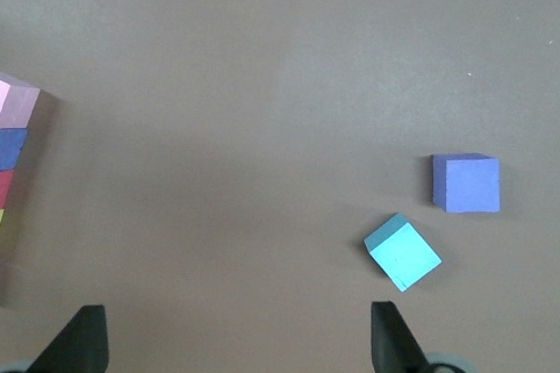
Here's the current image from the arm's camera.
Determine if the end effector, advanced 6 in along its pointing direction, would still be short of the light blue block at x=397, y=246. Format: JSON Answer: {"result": true}
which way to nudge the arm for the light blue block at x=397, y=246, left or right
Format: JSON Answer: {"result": "right"}
